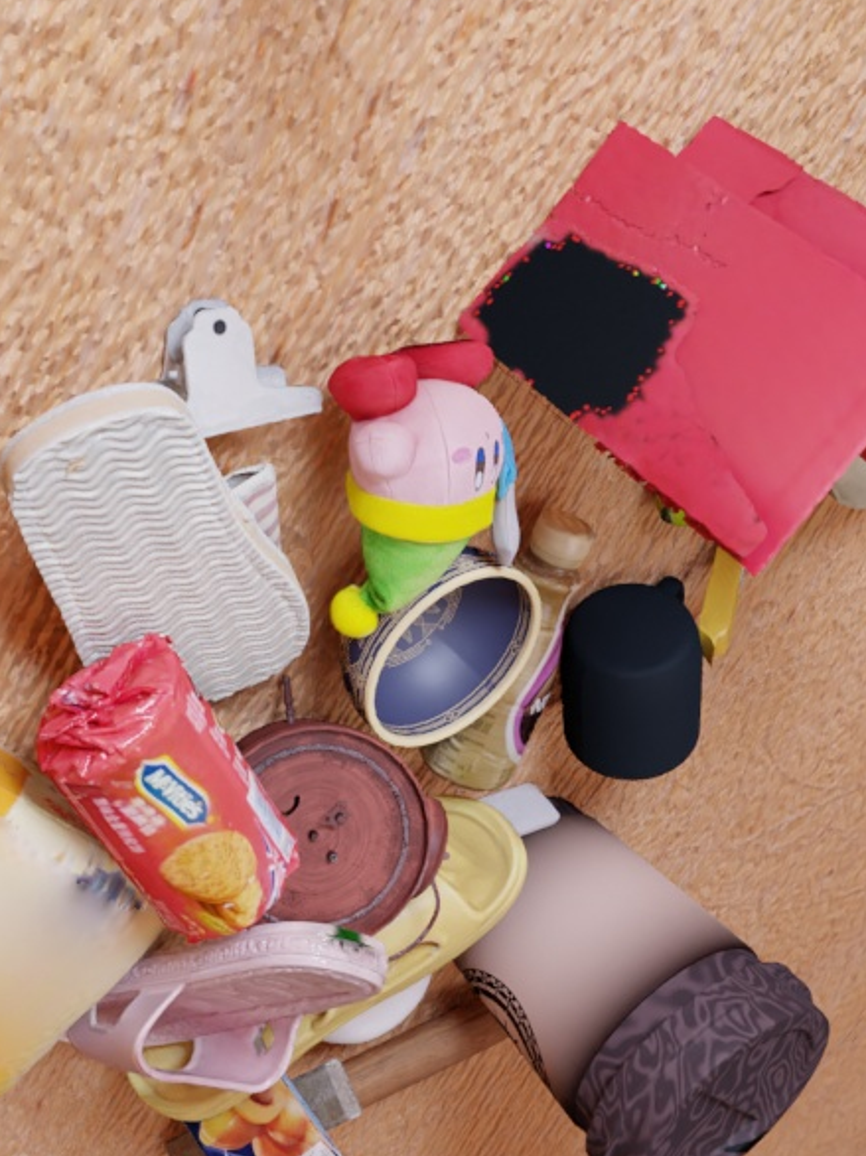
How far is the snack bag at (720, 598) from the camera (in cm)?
112.5
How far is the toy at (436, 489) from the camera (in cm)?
84.5
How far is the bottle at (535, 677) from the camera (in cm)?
101.9
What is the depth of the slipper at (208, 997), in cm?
93.0
